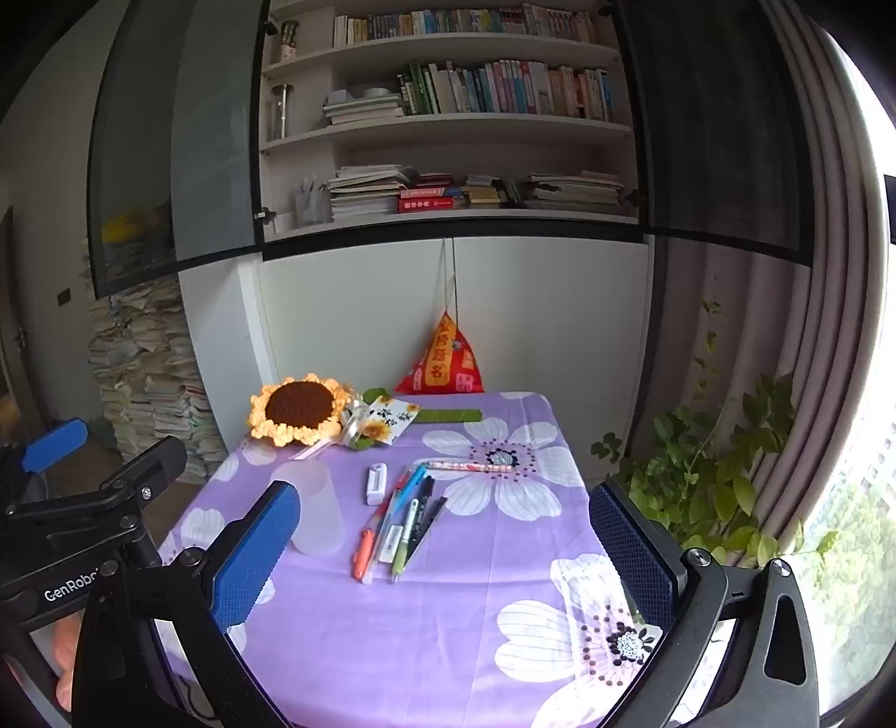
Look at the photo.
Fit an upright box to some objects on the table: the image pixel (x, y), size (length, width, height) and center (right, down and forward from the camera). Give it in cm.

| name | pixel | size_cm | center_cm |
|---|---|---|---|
| white eraser | [376, 488] | [6.4, 2.1, 1.5] | [-9.9, 16.7, 45.2] |

